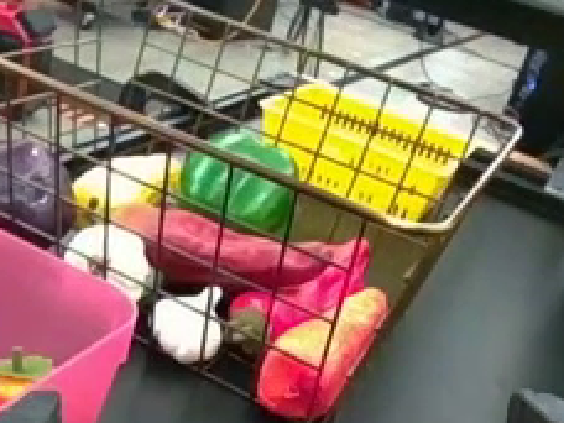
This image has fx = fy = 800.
Question: is the surface at (399, 38) closer than 2 m to the camera
(yes/no)
Answer: no

Question: is the surface at (347, 317) closer than 0.2 m to the camera
(yes/no)
Answer: no

Question: is the surface at (13, 357) closer than 0.5 m to the camera
(yes/no)
Answer: yes

